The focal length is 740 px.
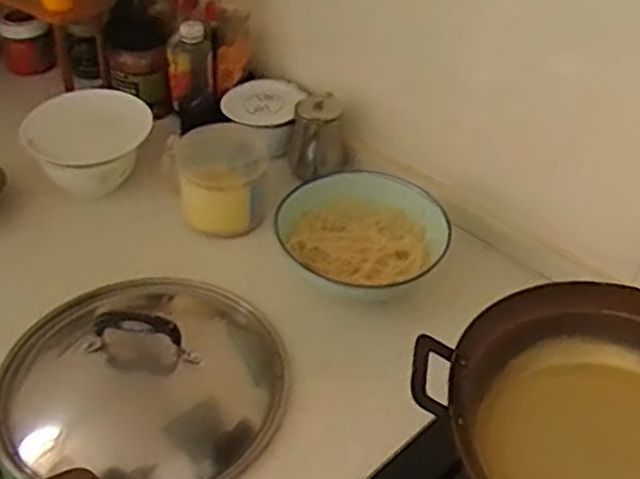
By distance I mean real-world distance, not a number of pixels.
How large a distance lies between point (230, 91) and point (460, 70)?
1.591ft

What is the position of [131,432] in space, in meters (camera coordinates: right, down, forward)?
(-0.197, 0.202, 0.771)

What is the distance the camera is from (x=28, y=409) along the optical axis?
71.3 cm

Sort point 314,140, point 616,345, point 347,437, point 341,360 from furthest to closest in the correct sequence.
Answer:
point 314,140 → point 341,360 → point 347,437 → point 616,345

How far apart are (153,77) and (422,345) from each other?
27.57 inches

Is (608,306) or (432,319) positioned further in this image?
(432,319)

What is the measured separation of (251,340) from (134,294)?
147 mm

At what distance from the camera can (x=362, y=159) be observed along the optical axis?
1.056m

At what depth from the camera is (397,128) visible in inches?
41.93

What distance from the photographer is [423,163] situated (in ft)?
3.571

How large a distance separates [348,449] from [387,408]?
6.2 cm

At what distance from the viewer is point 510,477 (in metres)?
0.530

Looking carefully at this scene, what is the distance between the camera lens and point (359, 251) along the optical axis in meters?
0.877

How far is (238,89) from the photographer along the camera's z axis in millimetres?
1049

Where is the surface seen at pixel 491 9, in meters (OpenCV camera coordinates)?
(0.339, -0.455, 1.465)

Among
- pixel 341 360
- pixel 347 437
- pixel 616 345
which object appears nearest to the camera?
pixel 616 345

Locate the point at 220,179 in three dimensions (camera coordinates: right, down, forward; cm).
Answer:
(-12.5, -7.5, 92.3)

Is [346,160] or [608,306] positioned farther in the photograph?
[346,160]

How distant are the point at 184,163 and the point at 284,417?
0.359 m

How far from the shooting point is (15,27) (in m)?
1.194

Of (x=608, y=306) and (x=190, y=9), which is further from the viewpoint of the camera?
(x=190, y=9)

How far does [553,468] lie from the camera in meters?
0.547

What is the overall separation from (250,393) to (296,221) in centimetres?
21.7
